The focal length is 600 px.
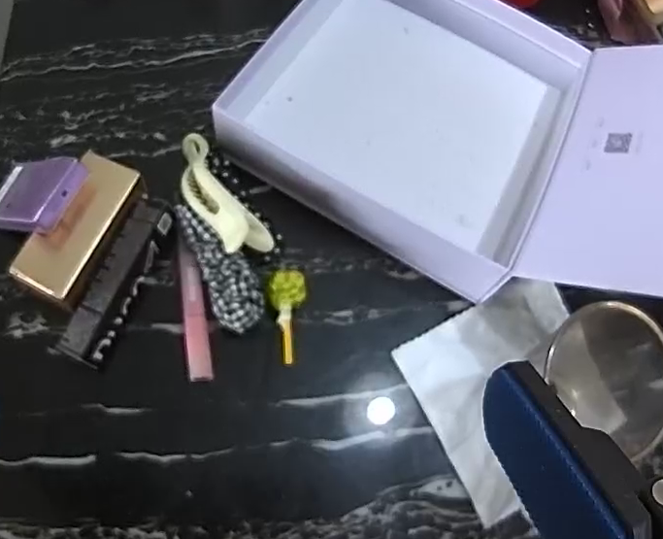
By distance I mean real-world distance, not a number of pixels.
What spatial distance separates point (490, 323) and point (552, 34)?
23.7 cm

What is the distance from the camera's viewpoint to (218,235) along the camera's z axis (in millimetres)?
372

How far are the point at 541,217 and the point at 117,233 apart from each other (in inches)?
10.70

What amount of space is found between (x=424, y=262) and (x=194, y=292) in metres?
0.15

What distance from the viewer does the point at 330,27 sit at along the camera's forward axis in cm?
47.6

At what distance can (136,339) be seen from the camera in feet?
1.22

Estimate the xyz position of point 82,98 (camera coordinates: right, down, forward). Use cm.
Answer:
(-19.7, -13.4, 43.2)

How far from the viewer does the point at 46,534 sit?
1.047 feet

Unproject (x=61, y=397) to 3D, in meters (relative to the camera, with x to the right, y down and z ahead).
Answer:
(-0.170, 0.087, 0.352)

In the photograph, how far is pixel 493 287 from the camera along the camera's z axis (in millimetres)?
375

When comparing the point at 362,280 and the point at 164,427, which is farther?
the point at 362,280

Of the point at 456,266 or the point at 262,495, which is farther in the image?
the point at 456,266

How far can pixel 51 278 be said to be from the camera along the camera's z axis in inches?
13.42

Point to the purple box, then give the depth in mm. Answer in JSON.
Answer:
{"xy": [31, 196], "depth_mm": 345}

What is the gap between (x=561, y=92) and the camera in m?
0.48

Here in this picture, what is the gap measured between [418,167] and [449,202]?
0.04 metres

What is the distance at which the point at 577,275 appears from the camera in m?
0.32

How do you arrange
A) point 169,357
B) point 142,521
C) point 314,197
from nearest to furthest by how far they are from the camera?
point 142,521 < point 169,357 < point 314,197

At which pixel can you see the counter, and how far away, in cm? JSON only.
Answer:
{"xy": [214, 497], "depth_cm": 34.3}

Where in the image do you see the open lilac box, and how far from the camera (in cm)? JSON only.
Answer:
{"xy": [398, 109], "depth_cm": 45.2}
